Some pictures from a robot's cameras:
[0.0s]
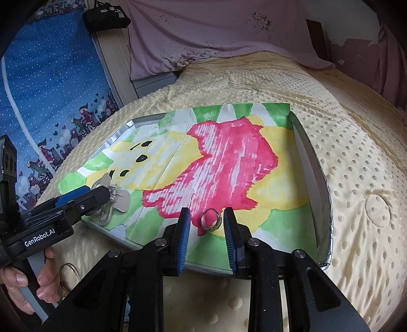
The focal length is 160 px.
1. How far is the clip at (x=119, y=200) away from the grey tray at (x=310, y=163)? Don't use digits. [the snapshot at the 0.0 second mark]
twenty-three centimetres
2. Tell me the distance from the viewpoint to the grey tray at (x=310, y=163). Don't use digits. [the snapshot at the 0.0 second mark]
fifteen centimetres
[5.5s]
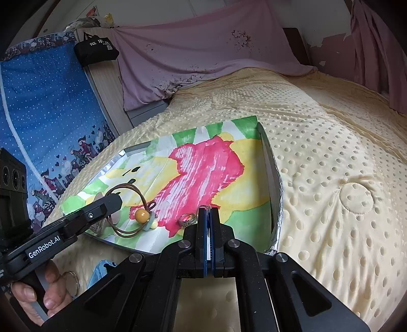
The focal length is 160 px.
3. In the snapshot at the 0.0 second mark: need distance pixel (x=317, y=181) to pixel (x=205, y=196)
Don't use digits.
twelve centimetres
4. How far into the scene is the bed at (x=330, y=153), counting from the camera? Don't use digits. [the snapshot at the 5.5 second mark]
eighteen centimetres
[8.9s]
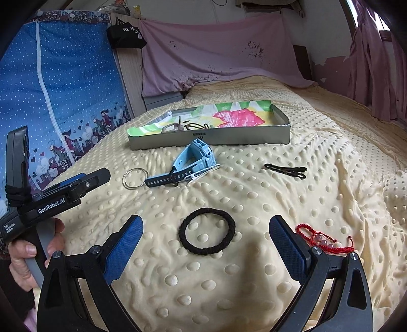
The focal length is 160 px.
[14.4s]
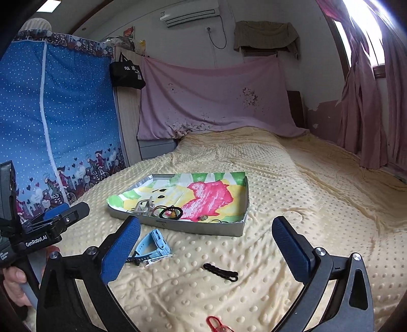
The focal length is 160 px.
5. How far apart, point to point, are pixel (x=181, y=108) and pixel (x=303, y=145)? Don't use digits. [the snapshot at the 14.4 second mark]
one hundred twenty-six centimetres
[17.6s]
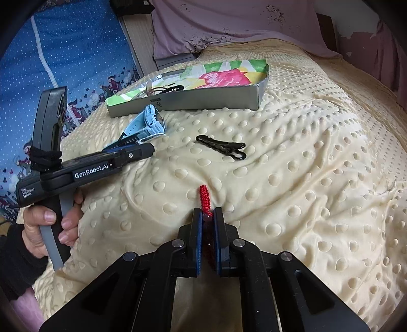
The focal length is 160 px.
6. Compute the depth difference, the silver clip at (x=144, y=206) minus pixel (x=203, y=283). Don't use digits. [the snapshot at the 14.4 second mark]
eighteen centimetres
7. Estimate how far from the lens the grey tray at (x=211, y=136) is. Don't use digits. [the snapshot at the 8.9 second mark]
twenty-seven centimetres
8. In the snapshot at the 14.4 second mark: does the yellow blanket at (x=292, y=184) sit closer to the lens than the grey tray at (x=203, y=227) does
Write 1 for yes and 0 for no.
0
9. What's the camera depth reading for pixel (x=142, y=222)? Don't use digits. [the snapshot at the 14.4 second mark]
thirty-two centimetres
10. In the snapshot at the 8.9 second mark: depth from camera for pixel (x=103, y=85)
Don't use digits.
eighty-five centimetres
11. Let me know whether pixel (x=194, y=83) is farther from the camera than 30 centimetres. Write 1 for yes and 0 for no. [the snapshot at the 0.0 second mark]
1
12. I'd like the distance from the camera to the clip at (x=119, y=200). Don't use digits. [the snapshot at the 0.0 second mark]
seventeen centimetres
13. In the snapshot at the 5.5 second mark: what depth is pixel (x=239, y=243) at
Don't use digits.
eight centimetres
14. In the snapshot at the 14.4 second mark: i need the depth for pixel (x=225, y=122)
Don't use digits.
one hundred forty-three centimetres
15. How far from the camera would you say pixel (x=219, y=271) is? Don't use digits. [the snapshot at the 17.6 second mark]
six centimetres
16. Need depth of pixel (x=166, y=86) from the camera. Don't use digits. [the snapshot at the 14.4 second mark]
one hundred sixty-four centimetres
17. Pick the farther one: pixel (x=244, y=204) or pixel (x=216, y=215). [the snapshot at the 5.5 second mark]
pixel (x=244, y=204)
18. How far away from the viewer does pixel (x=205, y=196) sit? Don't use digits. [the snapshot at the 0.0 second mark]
seventeen centimetres
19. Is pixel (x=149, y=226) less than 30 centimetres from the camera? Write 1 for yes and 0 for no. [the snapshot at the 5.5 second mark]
1
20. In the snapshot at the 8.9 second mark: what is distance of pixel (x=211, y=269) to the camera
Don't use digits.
eleven centimetres
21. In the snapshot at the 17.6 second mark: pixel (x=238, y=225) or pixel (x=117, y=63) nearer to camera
pixel (x=238, y=225)
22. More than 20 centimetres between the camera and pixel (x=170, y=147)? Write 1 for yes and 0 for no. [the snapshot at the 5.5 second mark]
1
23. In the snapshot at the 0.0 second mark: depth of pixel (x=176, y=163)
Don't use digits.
twenty-three centimetres
